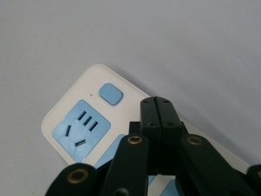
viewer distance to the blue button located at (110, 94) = 13.0 centimeters
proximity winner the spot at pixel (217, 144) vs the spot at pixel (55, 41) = the spot at pixel (217, 144)
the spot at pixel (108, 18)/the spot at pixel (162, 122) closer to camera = the spot at pixel (162, 122)
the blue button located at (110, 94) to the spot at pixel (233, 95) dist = 9.7 centimeters
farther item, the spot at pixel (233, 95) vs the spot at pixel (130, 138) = the spot at pixel (233, 95)
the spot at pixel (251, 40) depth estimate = 15.0 centimeters
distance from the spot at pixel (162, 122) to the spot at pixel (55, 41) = 17.8 centimeters
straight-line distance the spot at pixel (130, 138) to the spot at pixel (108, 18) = 16.6 centimeters
